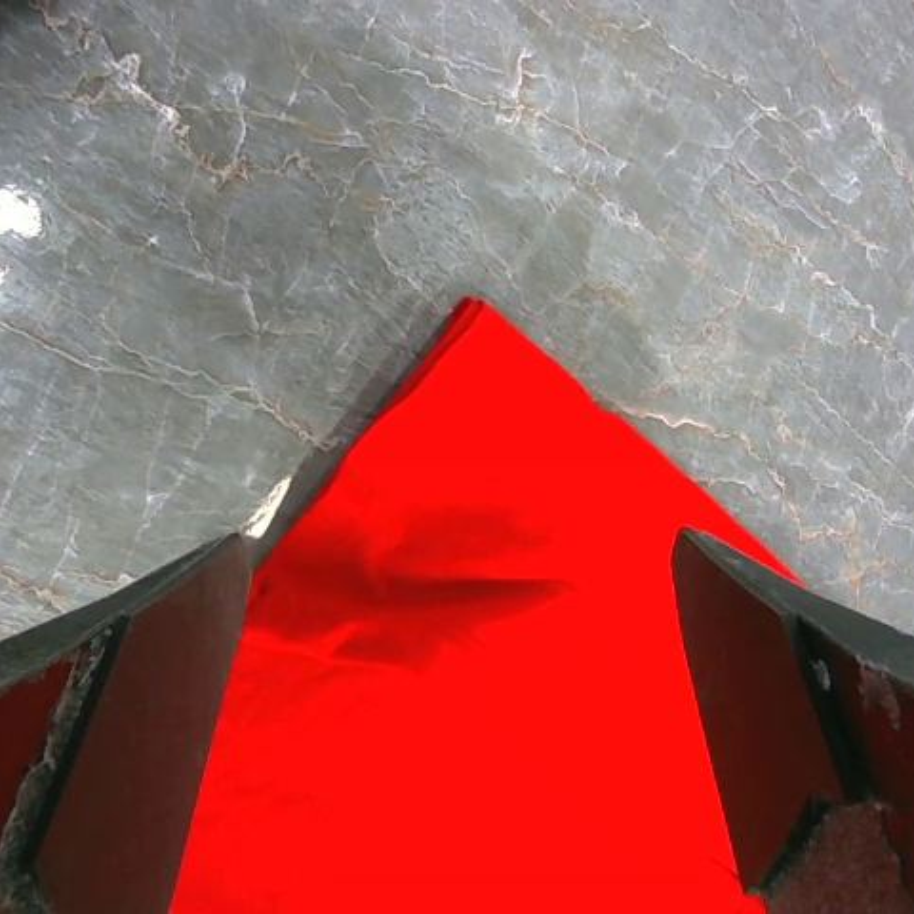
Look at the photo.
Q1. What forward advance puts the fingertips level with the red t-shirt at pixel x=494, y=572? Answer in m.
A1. 0.047

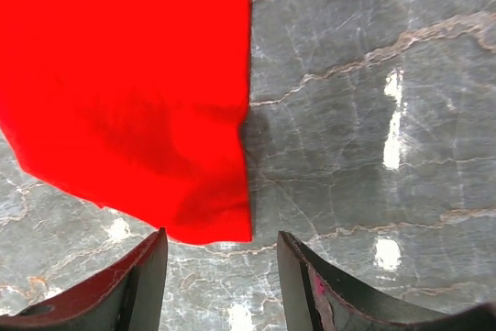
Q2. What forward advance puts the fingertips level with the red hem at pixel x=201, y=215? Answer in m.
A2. 0.022

